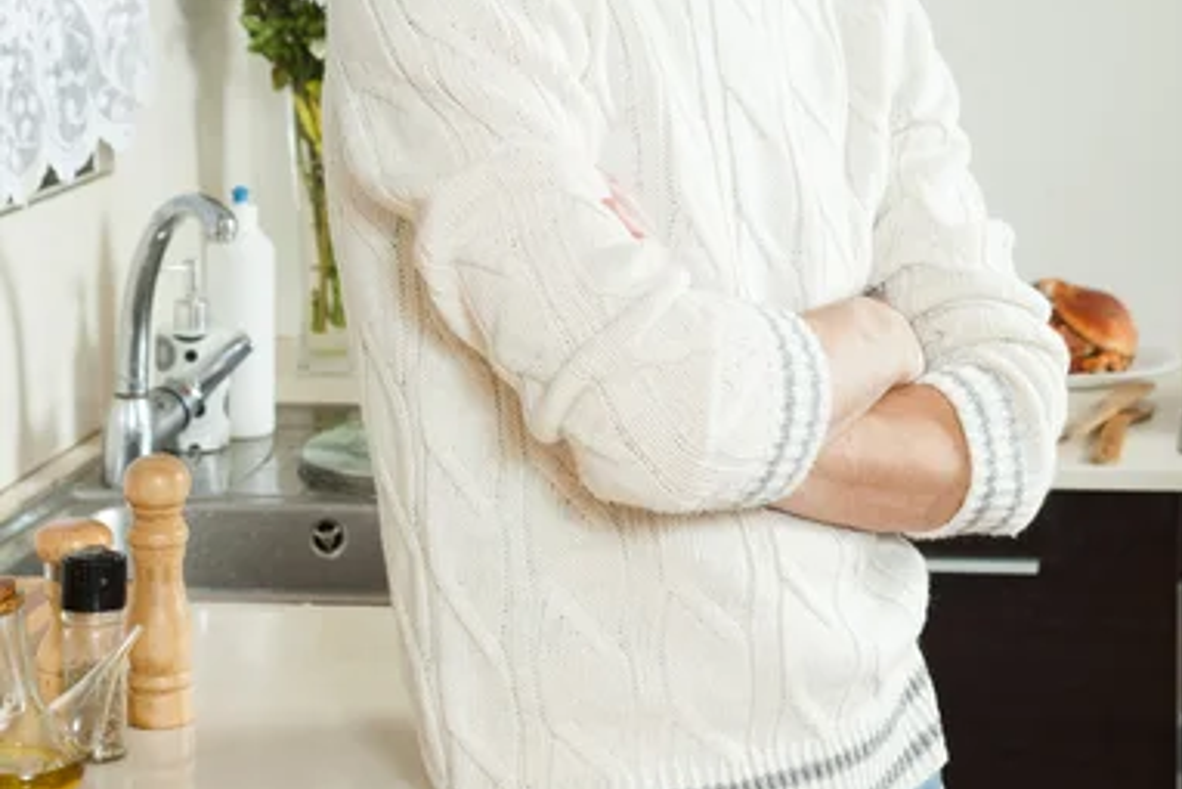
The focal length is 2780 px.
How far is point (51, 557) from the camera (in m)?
1.78
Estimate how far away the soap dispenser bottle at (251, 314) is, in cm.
281.6
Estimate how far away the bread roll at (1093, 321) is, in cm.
295.9
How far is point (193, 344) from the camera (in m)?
2.69
